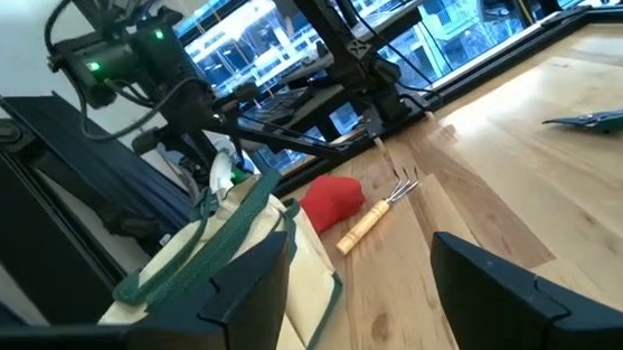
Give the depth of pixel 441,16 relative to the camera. approximately 3.125 meters
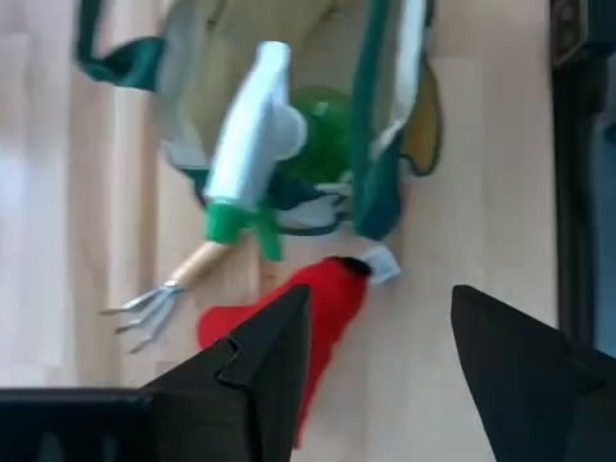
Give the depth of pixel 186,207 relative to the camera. approximately 0.356 meters
